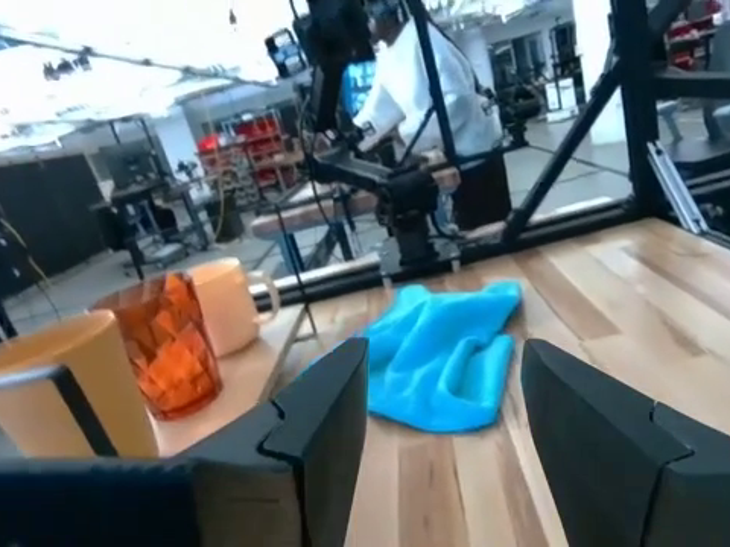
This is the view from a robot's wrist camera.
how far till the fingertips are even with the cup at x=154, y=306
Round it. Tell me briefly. Roughly 11 inches ahead of the tips.
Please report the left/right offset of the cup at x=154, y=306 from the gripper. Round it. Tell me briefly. Probably 9 inches left.
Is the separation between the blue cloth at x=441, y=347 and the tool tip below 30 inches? Yes.
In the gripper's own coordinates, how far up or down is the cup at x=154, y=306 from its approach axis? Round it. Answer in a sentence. The gripper's vertical error to the cup at x=154, y=306, expressed in its own frame, is 4 inches down.
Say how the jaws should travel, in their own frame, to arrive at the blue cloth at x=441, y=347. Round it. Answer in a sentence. Shift 1 inch right, 7 inches down and 14 inches forward.
